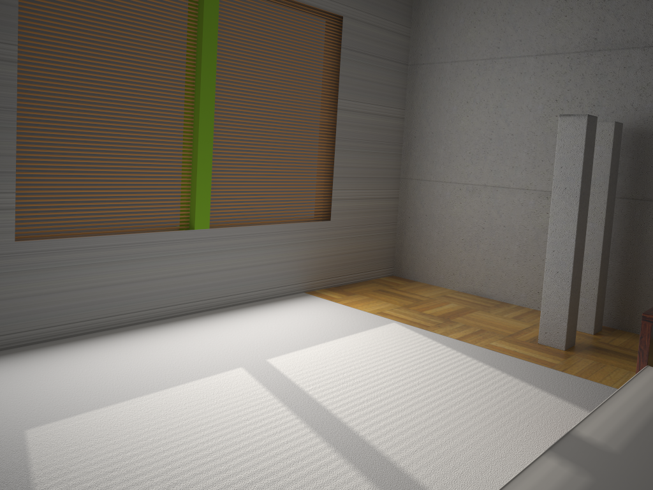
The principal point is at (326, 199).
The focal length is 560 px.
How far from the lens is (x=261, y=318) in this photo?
4.39 m

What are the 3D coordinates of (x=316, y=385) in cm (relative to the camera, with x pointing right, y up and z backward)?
(-6, -105, -319)

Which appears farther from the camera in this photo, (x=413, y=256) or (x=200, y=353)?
(x=413, y=256)

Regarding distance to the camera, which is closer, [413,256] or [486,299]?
[486,299]

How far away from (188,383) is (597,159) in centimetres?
345

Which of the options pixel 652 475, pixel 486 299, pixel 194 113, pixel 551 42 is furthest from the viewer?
pixel 486 299

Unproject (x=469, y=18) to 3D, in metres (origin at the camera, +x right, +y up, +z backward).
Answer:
(1.42, 1.79, -5.57)

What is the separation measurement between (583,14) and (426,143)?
1.88 metres

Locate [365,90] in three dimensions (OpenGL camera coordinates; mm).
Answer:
(391, 1093, -5623)

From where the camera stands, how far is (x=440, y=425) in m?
2.80

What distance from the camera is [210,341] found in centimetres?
380

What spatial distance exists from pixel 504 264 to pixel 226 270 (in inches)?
104

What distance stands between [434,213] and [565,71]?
1.86m

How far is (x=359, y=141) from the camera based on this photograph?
5.64 m

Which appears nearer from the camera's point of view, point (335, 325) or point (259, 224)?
point (335, 325)

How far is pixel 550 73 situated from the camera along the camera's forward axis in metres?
5.04

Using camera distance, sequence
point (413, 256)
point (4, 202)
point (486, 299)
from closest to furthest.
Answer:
point (4, 202)
point (486, 299)
point (413, 256)

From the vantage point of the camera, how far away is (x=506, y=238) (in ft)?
17.6

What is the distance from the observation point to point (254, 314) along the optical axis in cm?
448

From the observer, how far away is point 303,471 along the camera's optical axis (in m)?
2.33

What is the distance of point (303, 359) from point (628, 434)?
2.17m

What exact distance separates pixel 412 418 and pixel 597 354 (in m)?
1.89

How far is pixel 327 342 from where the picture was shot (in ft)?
12.9
